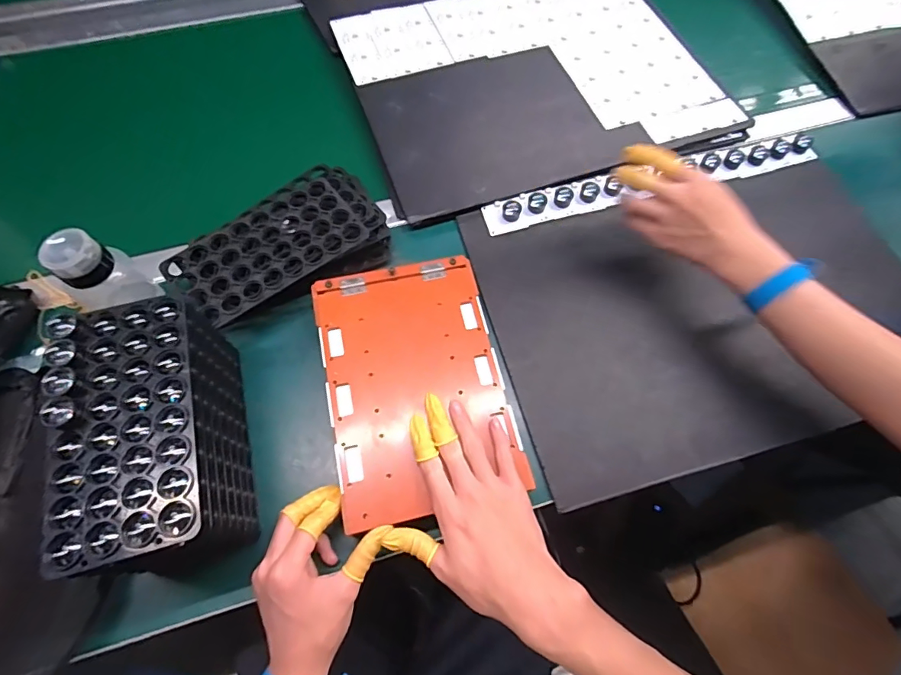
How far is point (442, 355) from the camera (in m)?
0.45
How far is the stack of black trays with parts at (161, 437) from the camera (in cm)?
39.7
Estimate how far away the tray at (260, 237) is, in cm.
51.6
